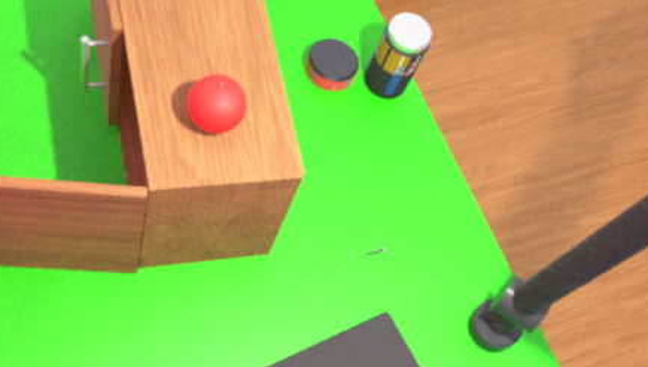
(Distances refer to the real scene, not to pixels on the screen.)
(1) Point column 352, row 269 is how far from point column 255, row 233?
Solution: Close to 0.18m.
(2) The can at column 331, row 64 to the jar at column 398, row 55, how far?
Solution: It's about 0.12m.
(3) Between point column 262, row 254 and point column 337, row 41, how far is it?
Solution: approx 0.40m
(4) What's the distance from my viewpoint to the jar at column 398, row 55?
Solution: That's 1.40m.
